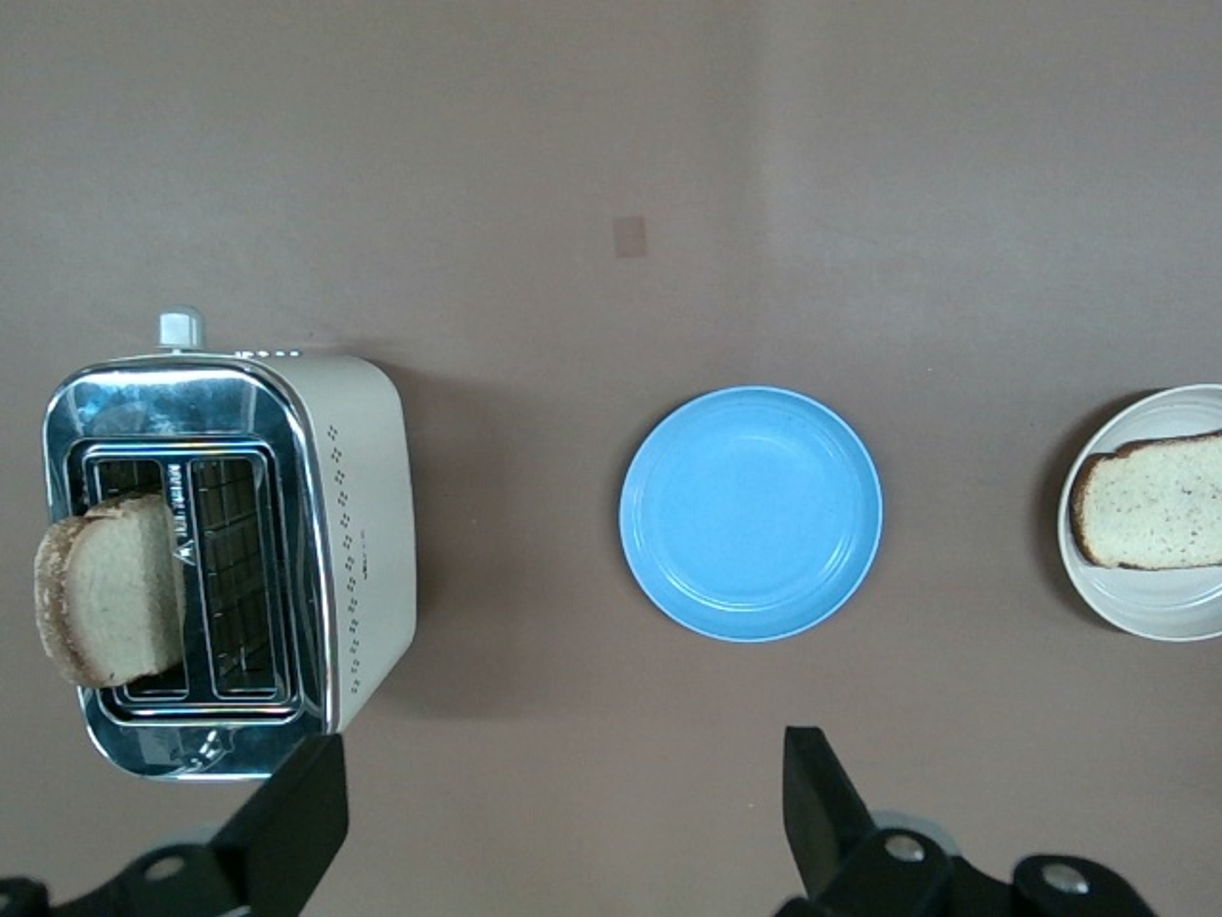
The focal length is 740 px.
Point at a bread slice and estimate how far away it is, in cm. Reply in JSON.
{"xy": [1142, 501], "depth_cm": 55.5}
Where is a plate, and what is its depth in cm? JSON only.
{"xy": [753, 495], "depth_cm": 57.3}
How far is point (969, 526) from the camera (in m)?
0.579
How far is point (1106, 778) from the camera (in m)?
0.609
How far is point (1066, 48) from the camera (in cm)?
52.4
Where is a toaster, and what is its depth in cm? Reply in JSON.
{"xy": [273, 449], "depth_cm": 39.9}
